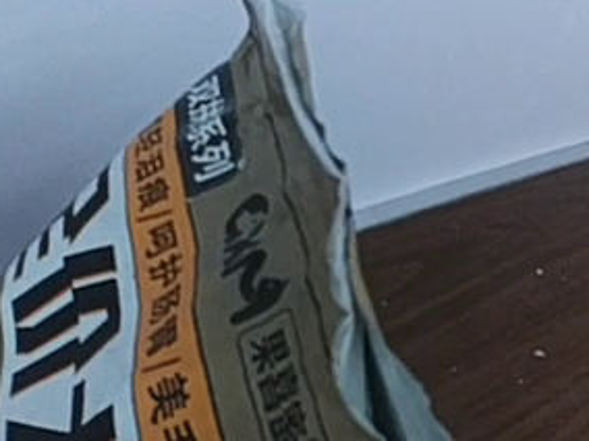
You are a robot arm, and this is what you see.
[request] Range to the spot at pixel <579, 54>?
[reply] Around 0.609 metres.
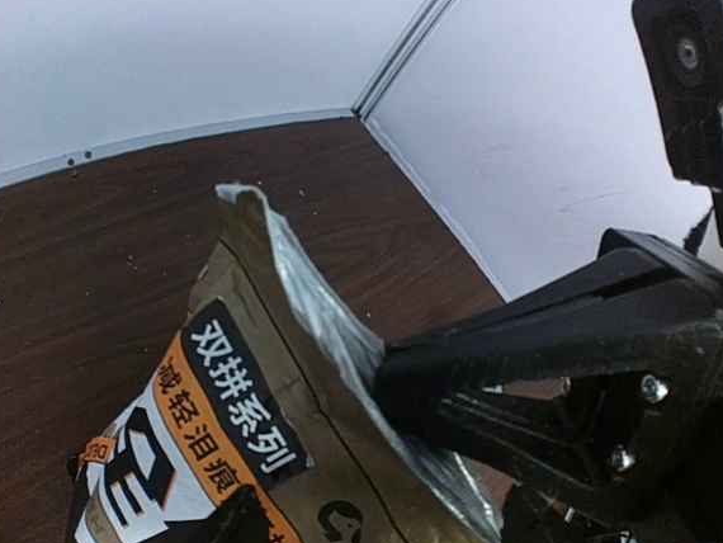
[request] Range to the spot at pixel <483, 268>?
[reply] Around 0.717 metres.
